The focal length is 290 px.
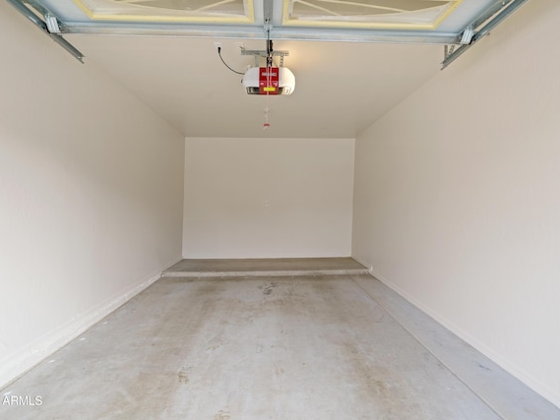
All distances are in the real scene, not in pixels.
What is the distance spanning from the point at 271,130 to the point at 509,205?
3.91 m

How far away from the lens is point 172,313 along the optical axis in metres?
3.04

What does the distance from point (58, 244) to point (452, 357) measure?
311cm

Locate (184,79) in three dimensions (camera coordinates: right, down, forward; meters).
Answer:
(-0.97, -1.34, 3.00)

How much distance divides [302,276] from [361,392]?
2795mm

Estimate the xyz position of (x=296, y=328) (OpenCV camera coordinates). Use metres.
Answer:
(0.16, 1.09, 2.69)

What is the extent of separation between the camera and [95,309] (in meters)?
2.77

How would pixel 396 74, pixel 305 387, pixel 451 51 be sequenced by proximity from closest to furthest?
pixel 305 387 < pixel 451 51 < pixel 396 74

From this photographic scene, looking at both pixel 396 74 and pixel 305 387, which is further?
pixel 396 74

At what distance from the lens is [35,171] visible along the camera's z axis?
2.10 meters

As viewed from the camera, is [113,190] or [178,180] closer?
[113,190]

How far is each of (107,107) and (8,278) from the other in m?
1.84

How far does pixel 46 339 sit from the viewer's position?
2.16 meters

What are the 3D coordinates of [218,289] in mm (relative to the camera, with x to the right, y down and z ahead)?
(-803, 1056, 3870)

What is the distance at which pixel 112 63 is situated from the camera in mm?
2691

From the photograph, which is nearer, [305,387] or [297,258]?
[305,387]

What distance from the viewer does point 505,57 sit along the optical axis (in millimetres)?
1995

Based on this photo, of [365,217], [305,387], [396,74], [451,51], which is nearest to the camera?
[305,387]

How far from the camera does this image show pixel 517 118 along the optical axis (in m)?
1.89

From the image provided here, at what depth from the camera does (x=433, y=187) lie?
2.86m

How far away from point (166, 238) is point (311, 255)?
2.72 metres

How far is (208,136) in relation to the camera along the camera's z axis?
5.64 m

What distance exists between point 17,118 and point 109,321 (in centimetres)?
187
